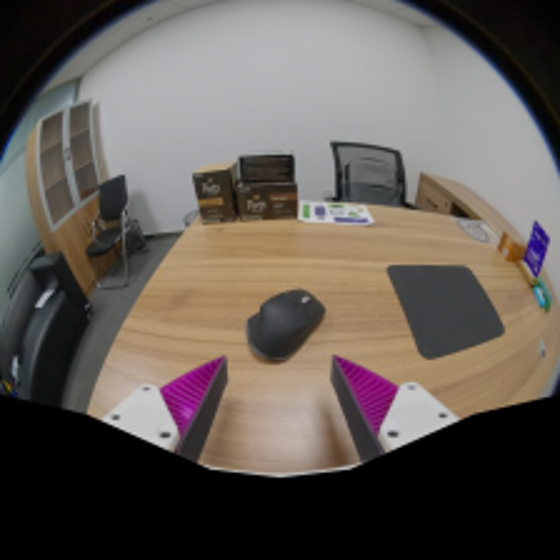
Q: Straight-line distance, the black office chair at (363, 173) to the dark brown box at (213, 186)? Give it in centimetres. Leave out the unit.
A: 74.6
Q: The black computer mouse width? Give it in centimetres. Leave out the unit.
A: 6.4
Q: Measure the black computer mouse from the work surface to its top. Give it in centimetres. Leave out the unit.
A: 5.0
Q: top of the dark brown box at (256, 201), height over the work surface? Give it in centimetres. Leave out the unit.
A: 9.2
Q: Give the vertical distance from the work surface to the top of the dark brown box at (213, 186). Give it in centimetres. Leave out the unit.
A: 14.6
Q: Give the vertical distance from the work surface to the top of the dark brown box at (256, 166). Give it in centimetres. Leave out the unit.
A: 15.9
